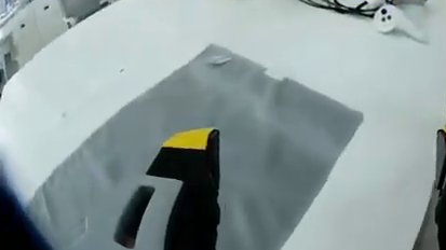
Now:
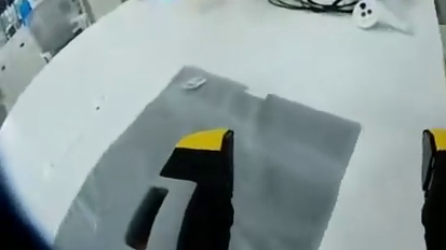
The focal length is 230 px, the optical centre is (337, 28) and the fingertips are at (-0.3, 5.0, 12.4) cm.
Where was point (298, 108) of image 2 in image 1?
[310, 92]
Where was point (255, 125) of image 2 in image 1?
[269, 102]
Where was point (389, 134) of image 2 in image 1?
[390, 127]
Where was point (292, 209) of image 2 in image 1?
[289, 179]
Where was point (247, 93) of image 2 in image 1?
[266, 74]
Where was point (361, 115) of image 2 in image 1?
[365, 107]
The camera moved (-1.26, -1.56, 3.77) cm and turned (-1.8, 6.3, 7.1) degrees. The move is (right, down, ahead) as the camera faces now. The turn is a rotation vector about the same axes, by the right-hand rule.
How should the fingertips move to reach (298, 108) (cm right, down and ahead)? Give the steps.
Same point in image 1: (310, 92)
Lens distortion: too large to triangulate
Depth: about 31.2 cm
Right of the camera: about -5.6 cm
Down from the camera: about 11.5 cm
Offset = (right, down, depth) - fingertips = (-5.6, 11.5, 31.2) - (-0.3, 5.0, 12.4) = (-5.3, 6.5, 18.8) cm
Would closing now pinch that exact spot? no
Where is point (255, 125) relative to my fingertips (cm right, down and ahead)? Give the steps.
Same point in image 1: (269, 102)
Lens distortion: too large to triangulate
Depth: about 28.1 cm
Right of the camera: about -11.3 cm
Down from the camera: about 13.4 cm
Offset = (right, down, depth) - fingertips = (-11.3, 13.4, 28.1) - (-0.3, 5.0, 12.4) = (-11.0, 8.4, 15.7) cm
Would closing now pinch that exact spot? no
